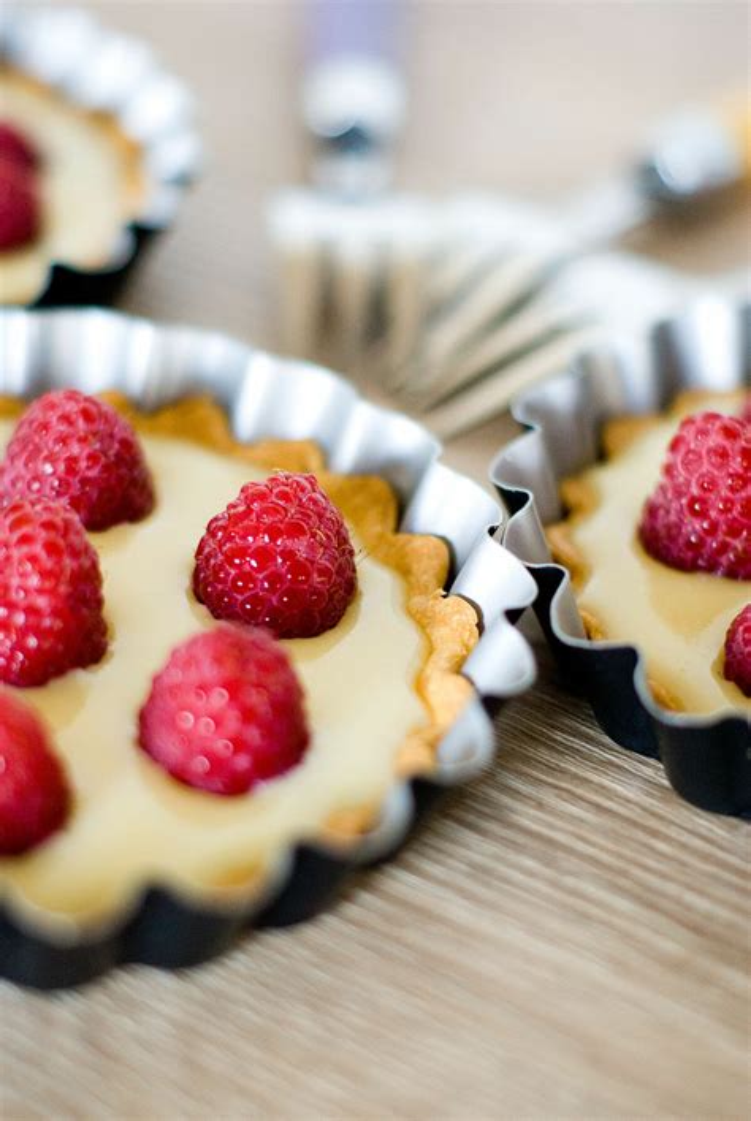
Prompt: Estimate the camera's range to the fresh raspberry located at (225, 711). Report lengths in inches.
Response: 10.0 in.

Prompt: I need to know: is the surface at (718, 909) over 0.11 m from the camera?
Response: Yes.

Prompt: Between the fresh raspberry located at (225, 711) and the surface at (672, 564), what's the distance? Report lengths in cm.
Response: 8.1 cm.

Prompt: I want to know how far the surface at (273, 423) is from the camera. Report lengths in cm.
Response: 33.2 cm.

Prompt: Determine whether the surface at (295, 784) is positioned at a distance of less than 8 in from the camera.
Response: No.

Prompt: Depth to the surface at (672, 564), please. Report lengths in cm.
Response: 30.7 cm.

